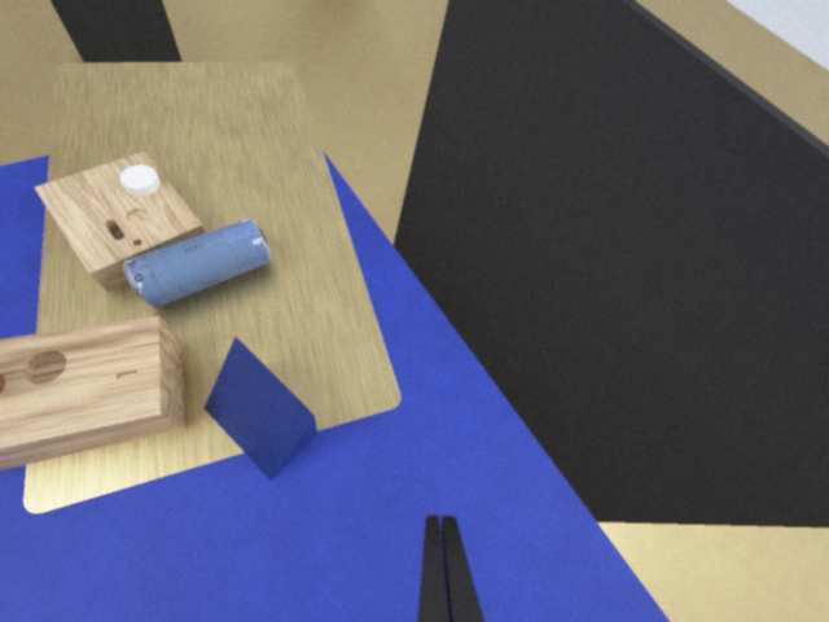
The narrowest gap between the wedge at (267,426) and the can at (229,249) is 0.100m.
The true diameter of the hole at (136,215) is 0.020m.
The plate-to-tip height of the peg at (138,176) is 0.011m.
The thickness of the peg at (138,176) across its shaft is 0.035m.
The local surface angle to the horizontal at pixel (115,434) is 90 degrees.
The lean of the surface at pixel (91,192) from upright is 90 degrees.
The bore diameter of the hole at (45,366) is 0.028m.
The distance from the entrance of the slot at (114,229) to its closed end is 0.016m.
